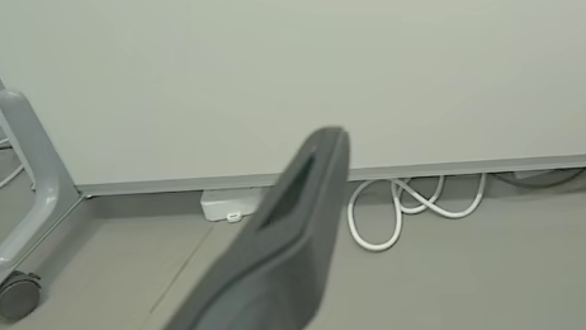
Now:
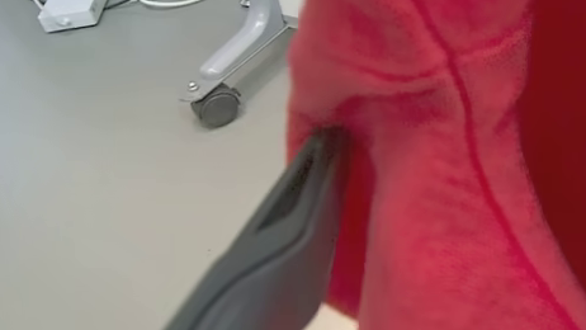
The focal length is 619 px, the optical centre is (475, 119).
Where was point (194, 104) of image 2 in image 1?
out of view
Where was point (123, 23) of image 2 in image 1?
out of view
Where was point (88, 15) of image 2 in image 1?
out of view
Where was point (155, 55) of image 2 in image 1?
out of view
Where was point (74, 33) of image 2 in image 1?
out of view
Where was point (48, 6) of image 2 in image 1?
out of view
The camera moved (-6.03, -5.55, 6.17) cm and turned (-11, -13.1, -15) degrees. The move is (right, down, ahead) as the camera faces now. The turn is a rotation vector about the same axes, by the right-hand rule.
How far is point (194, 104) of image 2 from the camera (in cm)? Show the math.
Match in image 1: out of view, so can't triangulate
Depth by eye: about 83.5 cm
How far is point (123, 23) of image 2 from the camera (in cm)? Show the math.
Match in image 1: out of view, so can't triangulate
Depth by eye: about 109.6 cm
